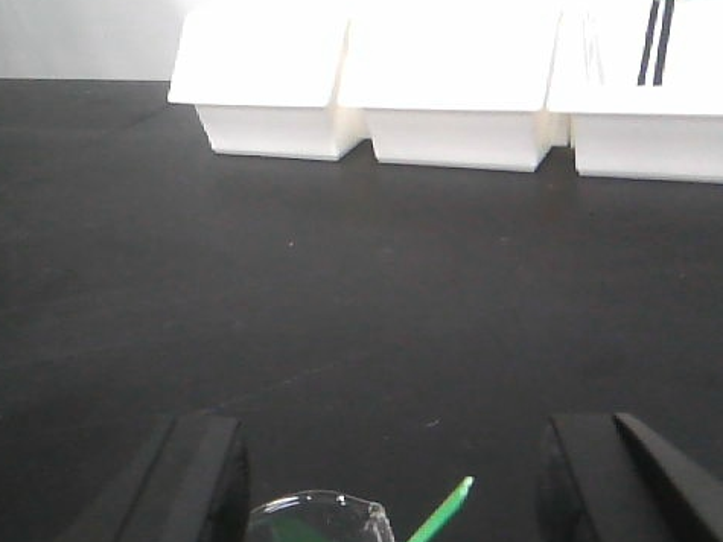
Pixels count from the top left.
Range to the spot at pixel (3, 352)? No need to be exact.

around 0.43 meters

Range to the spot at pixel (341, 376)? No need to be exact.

around 0.36 meters

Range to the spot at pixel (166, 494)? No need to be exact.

around 0.10 meters

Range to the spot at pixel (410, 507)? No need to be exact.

around 0.28 meters

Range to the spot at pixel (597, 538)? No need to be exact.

around 0.09 meters

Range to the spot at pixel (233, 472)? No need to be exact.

around 0.11 meters

